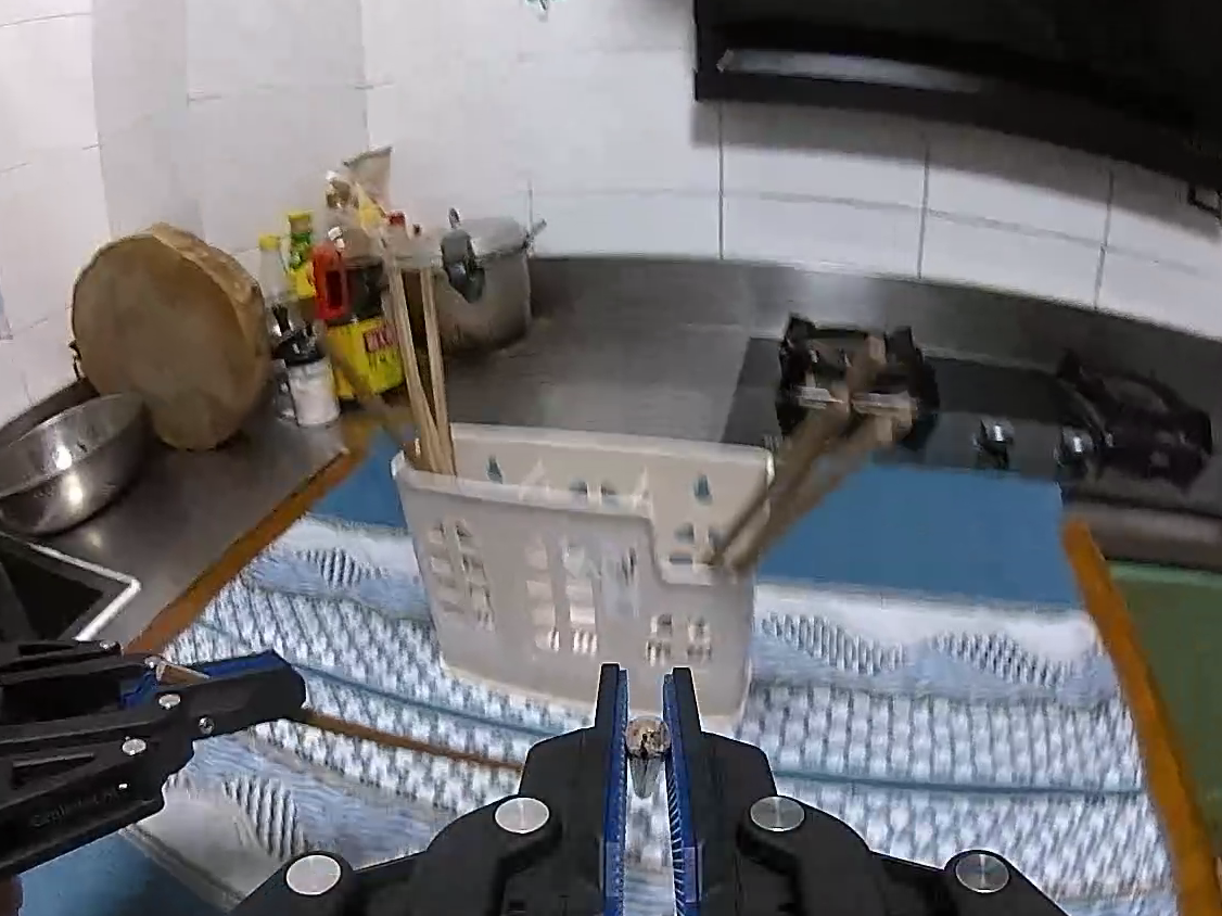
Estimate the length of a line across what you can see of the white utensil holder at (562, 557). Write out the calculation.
True span ≈ 15.4 cm
Opposite edges: (559, 700), (585, 432)
Apparent span = √((585 - 559)² + (700 - 432)²) = 269 px
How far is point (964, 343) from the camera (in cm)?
96.9
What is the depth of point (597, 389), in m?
0.856
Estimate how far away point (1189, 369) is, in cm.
85.3
